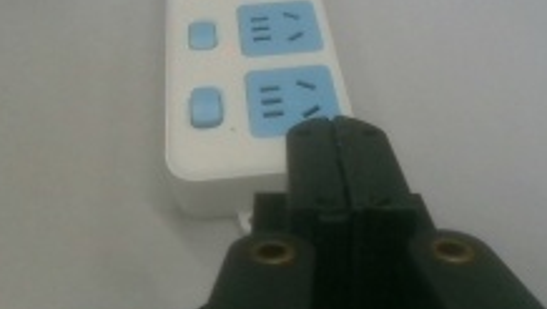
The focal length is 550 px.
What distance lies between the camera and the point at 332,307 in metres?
0.083

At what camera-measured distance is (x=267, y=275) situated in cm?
6.9

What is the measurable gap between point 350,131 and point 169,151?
0.096 metres

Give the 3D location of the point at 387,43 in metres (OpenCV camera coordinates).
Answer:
(0.058, -0.056, 0.272)

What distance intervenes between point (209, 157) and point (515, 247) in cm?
12.0

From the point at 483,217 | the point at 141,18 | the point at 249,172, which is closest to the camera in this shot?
the point at 249,172

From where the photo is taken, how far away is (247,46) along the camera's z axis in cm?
22.8

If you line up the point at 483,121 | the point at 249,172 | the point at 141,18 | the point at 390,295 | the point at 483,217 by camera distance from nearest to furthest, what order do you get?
the point at 390,295 < the point at 249,172 < the point at 483,217 < the point at 483,121 < the point at 141,18

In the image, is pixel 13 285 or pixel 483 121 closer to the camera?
pixel 13 285

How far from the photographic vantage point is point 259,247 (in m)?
0.076

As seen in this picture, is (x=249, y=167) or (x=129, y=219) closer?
(x=249, y=167)

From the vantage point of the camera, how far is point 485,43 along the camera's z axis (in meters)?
0.271

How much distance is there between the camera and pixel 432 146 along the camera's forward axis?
23.4 centimetres

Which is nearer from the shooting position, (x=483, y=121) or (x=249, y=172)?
(x=249, y=172)

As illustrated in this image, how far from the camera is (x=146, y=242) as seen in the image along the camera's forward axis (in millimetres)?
209

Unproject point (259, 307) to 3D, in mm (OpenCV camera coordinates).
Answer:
(-2, 17, 63)

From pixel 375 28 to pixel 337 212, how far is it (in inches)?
8.35

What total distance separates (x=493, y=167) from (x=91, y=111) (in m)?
0.177

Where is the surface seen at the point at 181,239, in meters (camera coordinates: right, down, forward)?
(-0.035, 0.032, 0.210)

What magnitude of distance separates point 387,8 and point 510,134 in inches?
3.74

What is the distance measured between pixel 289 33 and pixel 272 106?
42 millimetres

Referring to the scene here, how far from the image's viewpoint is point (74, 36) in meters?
0.276

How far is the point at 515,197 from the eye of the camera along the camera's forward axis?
0.219 m
